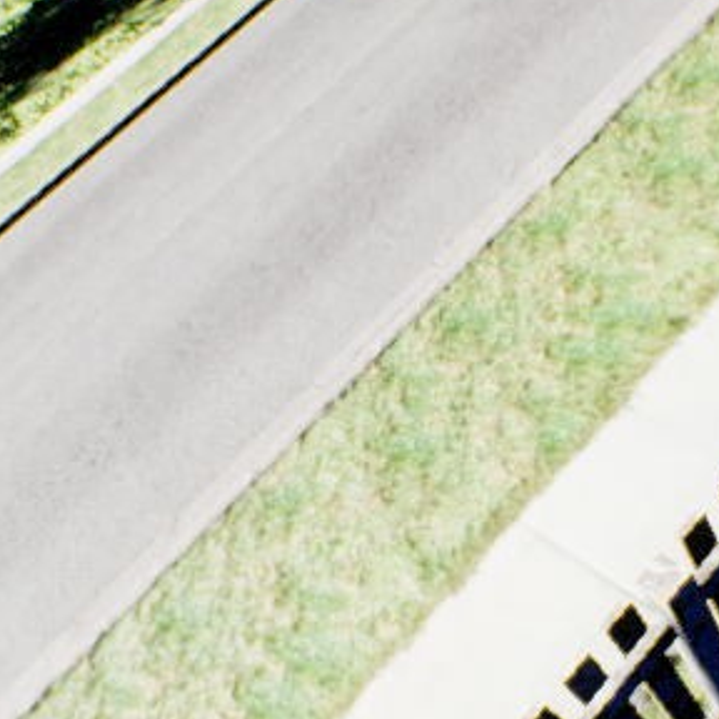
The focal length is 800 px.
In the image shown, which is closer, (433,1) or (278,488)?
(278,488)

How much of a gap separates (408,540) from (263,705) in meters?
1.17

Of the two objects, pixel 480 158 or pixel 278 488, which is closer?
pixel 278 488

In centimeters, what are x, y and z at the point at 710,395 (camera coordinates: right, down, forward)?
(186, 20, 399)

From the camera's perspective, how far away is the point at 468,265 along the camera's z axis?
19.5 feet

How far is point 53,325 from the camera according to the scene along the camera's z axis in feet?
31.3

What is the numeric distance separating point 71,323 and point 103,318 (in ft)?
1.86

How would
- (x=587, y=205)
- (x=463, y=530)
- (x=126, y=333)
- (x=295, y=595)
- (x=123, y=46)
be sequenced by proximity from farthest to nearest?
(x=123, y=46)
(x=126, y=333)
(x=587, y=205)
(x=295, y=595)
(x=463, y=530)

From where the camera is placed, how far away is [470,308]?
5577mm

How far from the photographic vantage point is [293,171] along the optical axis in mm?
8957

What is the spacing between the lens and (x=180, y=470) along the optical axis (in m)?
6.34

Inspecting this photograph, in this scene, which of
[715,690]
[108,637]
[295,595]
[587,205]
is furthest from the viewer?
[587,205]

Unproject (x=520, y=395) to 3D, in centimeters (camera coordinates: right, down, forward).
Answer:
(99, 23, 474)

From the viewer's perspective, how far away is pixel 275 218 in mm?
8405

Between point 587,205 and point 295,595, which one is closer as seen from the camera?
point 295,595

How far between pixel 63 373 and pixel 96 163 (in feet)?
17.4

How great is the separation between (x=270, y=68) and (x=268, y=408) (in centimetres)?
684

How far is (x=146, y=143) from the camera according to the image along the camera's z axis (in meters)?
12.3

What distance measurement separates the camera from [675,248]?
4.87 meters

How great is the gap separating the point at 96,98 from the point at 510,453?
12.7 m

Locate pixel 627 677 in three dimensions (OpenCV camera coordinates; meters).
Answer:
(0.82, 0.98, 2.27)

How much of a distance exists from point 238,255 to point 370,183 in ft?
4.95

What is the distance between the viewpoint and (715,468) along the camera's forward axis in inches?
145
